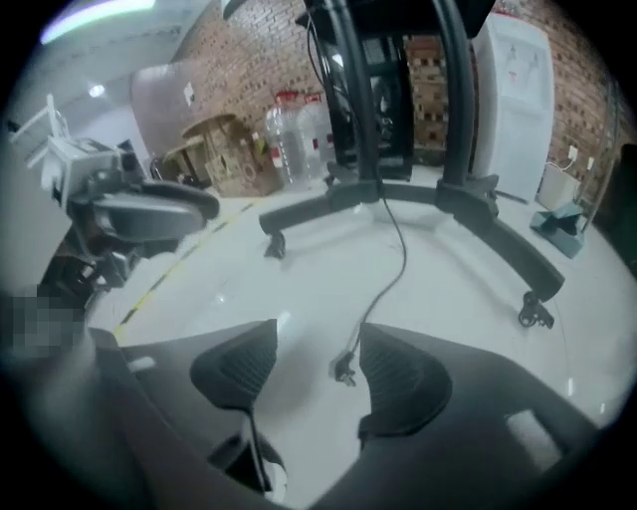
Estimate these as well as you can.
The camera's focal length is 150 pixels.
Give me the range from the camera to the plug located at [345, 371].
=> Depth: 6.7 inches.
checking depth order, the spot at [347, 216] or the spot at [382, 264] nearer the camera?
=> The spot at [382, 264].
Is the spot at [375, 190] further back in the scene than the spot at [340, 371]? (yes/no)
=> yes
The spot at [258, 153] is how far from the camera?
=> Roughly 25.9 inches from the viewpoint.
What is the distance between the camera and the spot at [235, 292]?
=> Roughly 12.0 inches.
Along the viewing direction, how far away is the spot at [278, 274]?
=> It's 12.8 inches away.
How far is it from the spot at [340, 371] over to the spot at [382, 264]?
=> Roughly 8.2 inches in a straight line.
